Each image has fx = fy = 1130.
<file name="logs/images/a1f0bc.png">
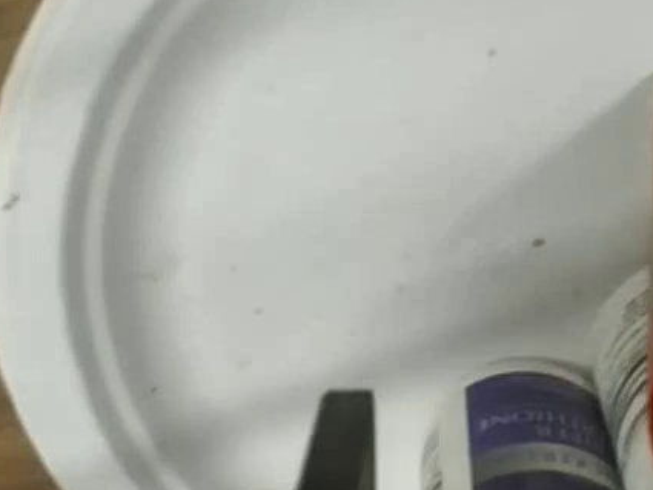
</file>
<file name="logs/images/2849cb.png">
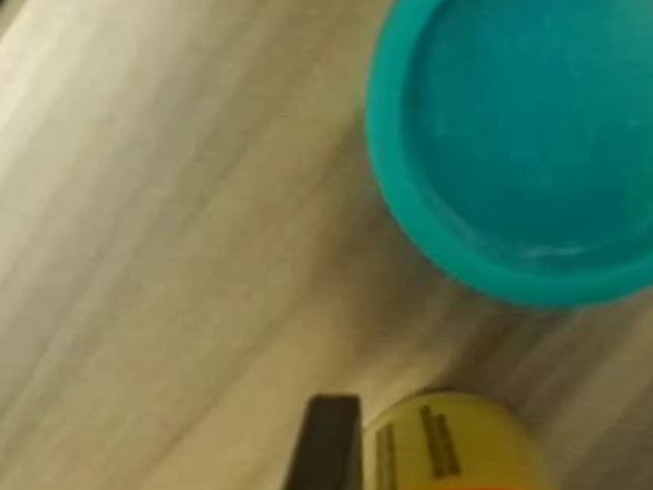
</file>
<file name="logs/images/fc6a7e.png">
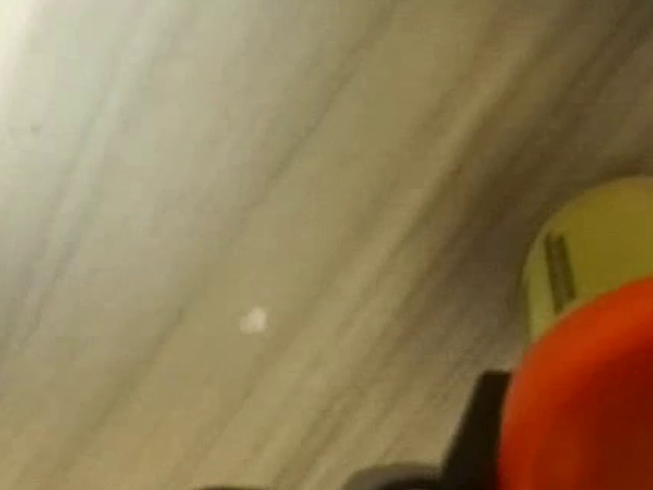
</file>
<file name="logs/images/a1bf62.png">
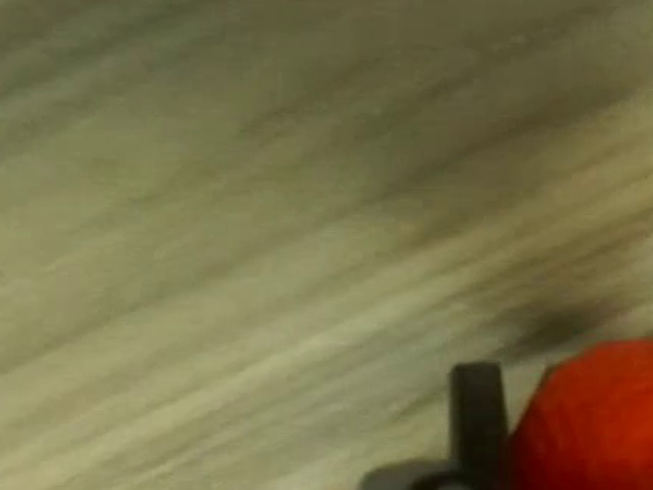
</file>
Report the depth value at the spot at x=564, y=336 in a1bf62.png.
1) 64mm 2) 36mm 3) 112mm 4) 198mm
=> 4)
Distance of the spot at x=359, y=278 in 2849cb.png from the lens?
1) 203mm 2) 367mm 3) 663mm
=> 1)
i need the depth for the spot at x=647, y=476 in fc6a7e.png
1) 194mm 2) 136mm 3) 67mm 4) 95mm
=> 2)
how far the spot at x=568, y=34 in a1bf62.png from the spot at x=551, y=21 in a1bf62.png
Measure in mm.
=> 4mm
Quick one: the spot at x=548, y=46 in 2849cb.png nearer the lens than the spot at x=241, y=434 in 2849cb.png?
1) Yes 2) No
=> 1)
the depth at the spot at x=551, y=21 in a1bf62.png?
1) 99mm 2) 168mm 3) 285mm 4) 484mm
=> 2)
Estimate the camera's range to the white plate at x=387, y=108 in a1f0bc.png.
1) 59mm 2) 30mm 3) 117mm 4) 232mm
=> 4)
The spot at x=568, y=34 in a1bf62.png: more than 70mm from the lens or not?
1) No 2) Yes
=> 2)
